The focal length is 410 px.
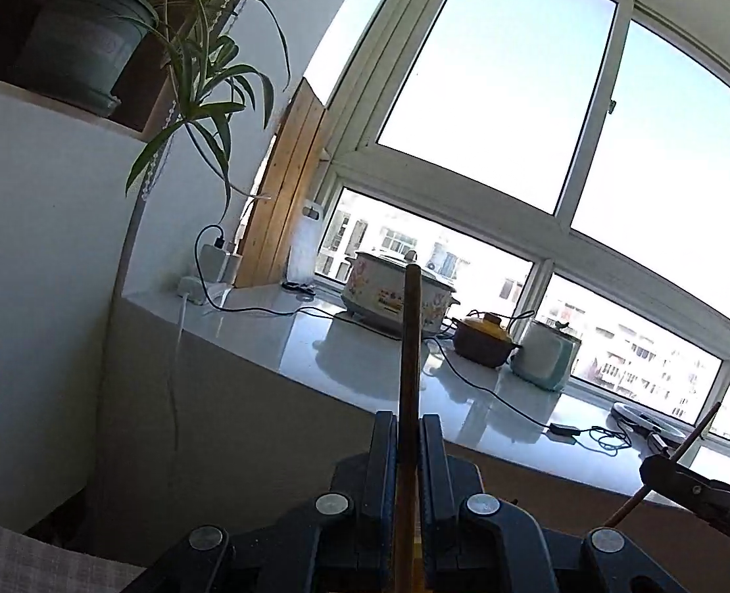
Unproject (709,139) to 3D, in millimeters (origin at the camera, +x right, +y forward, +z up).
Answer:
(1252, 1010, 625)

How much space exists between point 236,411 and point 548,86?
4.141ft

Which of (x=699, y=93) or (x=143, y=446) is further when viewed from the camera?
(x=699, y=93)

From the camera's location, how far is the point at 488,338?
3.124 feet

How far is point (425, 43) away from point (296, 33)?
696mm

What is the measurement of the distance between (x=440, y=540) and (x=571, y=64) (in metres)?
1.453

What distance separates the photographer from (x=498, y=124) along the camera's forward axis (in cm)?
111.5

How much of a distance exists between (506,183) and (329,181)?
52.3 centimetres

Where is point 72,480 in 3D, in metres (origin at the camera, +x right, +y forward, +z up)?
(-0.448, 0.442, -0.260)

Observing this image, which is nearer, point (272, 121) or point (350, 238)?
point (272, 121)

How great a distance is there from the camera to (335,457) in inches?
17.35

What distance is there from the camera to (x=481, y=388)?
0.701m

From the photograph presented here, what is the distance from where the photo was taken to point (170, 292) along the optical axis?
570mm

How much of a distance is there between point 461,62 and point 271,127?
754 mm

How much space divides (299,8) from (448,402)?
0.690 meters

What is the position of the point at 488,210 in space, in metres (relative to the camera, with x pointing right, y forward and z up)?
(0.355, 1.121, 0.253)

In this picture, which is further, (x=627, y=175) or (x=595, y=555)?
(x=627, y=175)

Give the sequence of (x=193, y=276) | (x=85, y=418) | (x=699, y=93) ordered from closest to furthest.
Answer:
(x=85, y=418), (x=193, y=276), (x=699, y=93)

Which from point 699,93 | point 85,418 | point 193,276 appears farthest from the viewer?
point 699,93

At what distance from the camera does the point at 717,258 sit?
1053mm

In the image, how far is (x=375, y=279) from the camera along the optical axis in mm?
908

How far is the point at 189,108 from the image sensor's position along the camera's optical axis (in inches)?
9.66

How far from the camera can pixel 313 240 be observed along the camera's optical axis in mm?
1168
